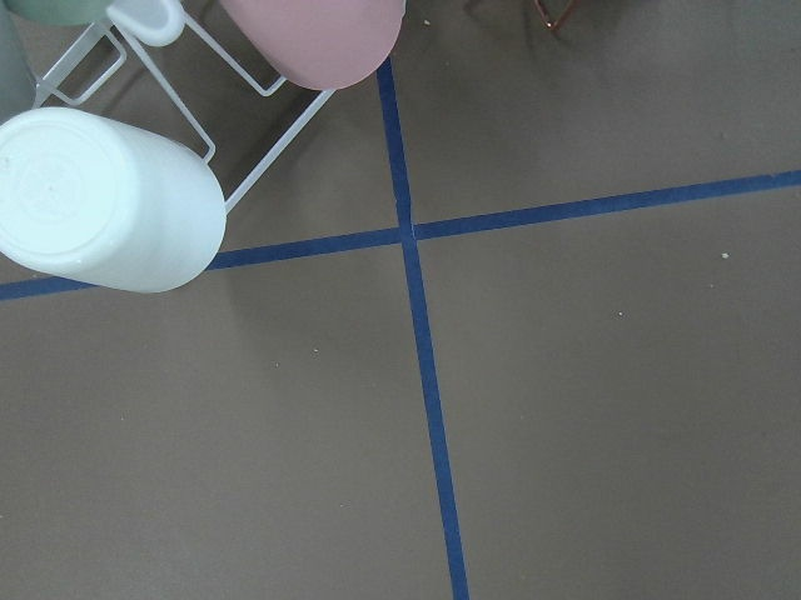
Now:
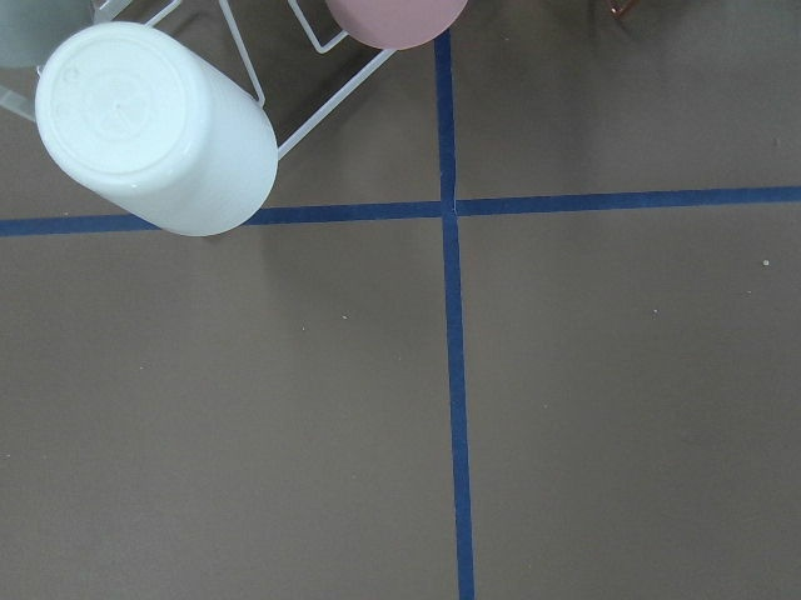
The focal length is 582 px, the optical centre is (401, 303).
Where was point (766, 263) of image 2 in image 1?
[725, 255]
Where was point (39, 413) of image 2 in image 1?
[27, 473]
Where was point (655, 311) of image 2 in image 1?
[620, 314]
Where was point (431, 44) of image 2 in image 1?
[371, 78]
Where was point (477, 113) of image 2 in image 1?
[425, 138]
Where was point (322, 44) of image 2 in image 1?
[265, 88]
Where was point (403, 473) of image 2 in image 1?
[389, 497]
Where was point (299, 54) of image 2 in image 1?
[246, 99]
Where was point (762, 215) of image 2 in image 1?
[717, 209]
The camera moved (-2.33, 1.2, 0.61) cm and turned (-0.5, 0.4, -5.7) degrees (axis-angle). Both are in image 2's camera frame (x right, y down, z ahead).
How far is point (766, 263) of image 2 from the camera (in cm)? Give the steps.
Same point in image 1: (725, 255)
Lens distortion: small
Corrected for the turn = (725, 255) rotated by (0.5, -0.4, 5.7) degrees = (723, 282)
Disparity in x = 723 - 766 = -43 px
Pixels from centre = 723 - 401 = 322 px
Depth = (focal length * move right - pixels from centre * move ahead) / disparity = (582 * (-2.33) - 322 * 0.61) / (-43) = (-1356.06 - 196.42) / (-43) = -1552.48 / (-43) = 36.1 cm
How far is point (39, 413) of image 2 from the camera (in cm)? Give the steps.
Same point in image 1: (27, 473)
Lens distortion: small
Corrected for the turn = (27, 473) rotated by (0.5, -0.4, 5.7) degrees = (7, 430)
Disparity in x = 7 - 39 = -32 px
Pixels from centre = 7 - 401 = -394 px
Depth = (focal length * move right - pixels from centre * move ahead) / disparity = (582 * (-2.33) - (-394) * 0.61) / (-32) = (-1356.06 - (-240.34)) / (-32) = -1115.72 / (-32) = 34.9 cm
